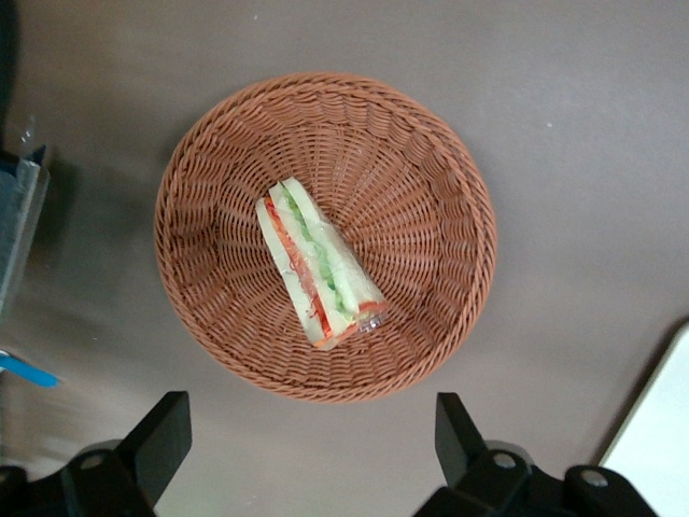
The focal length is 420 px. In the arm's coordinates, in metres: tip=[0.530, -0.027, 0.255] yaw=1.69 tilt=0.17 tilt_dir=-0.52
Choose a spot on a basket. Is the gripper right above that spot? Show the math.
Basket: at (205, 162)
Spot straight below the gripper: (351, 269)
Offset right in the image ≈ -0.129 m
Offset up in the image ≈ 0.078 m
Image right, in the arm's axes = (cos(yaw), sin(yaw)) = (cos(1.69), sin(1.69)) = (-0.119, 0.993)
Image up, in the arm's axes = (-sin(yaw), cos(yaw)) = (-0.993, -0.119)
Move = offset right · image right + offset up · image up = -0.129 · (-0.119, 0.993) + 0.078 · (-0.993, -0.119) = (-0.062, -0.137) m
Target = tip + move = (0.530, -0.027) + (-0.062, -0.137) = (0.468, -0.164) m
Distance to move = √((-0.062)² + (-0.137)²) = 0.150 m
Lined up (within 0.02 m)? 0.150 ≥ 0.02, so no
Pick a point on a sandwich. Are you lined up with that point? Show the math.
Sandwich: at (318, 264)
Spot straight below the gripper: (351, 269)
Offset right in the image ≈ -0.025 m
Offset up in the image ≈ 0.004 m
Image right, in the arm's axes = (cos(yaw), sin(yaw)) = (cos(1.69), sin(1.69)) = (-0.119, 0.993)
Image up, in the arm's axes = (-sin(yaw), cos(yaw)) = (-0.993, -0.119)
Move = offset right · image right + offset up · image up = -0.025 · (-0.119, 0.993) + 0.004 · (-0.993, -0.119) = (-0.001, -0.025) m
Target = tip + move = (0.530, -0.027) + (-0.001, -0.025) = (0.529, -0.052) m
Distance to move = √((-0.001)² + (-0.025)²) = 0.025 m
Lined up (within 0.02 m)? 0.025 ≥ 0.02, so no
